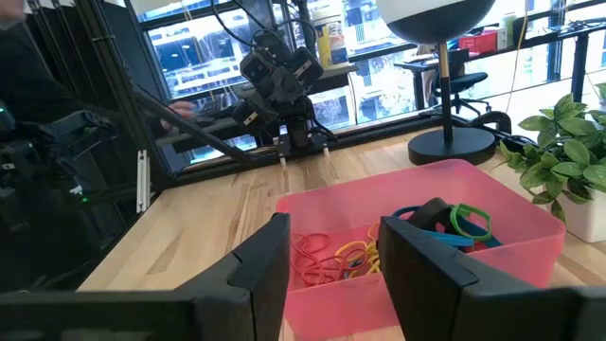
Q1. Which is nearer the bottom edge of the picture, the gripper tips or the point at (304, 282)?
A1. the point at (304, 282)

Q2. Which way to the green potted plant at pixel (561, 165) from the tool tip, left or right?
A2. right

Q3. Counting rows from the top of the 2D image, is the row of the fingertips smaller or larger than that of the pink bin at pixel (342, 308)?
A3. smaller

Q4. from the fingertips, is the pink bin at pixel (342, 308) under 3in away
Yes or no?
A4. no

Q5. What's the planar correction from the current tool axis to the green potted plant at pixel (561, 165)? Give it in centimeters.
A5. right: 21.9cm, down: 3.6cm

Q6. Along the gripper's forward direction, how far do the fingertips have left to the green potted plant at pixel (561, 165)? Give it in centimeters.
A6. approximately 16.6cm

